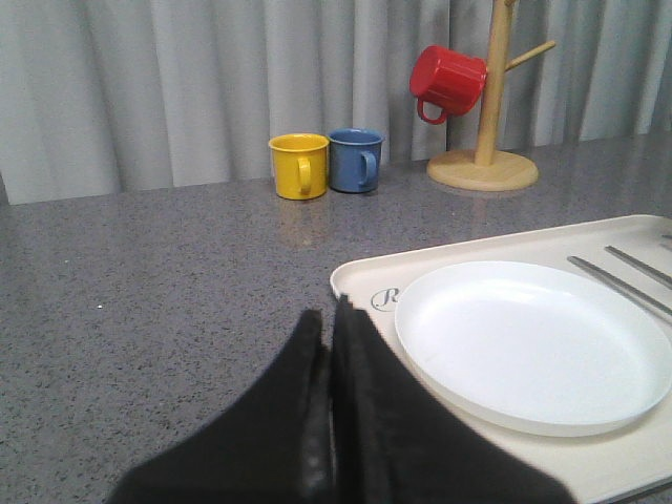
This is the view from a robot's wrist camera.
Q: Does the red mug at (446, 78) measure less than 4cm from side to side?
A. No B. Yes
A: A.
Q: If I'm looking through this camera, how far away is the red mug at (446, 78)?
A. 61.9cm B. 188.4cm C. 328.5cm D. 108.0cm
A: A.
